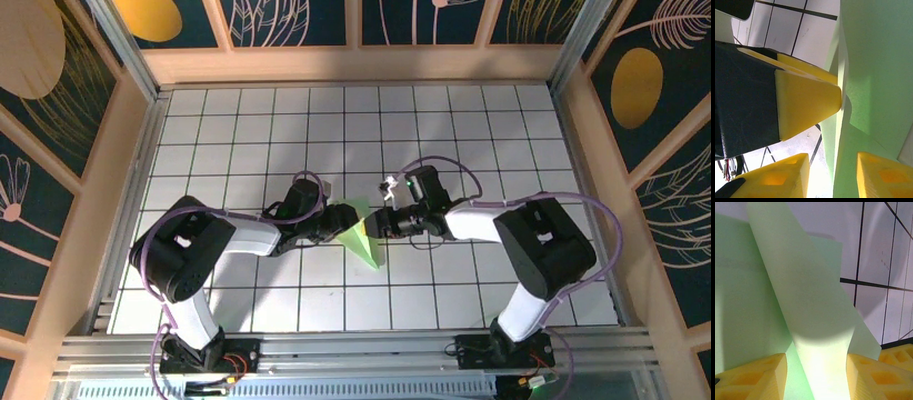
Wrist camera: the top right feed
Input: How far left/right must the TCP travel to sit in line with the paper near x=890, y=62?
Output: Just about 3.9 centimeters to the right.
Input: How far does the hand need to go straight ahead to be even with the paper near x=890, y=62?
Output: It's 4.2 centimeters.
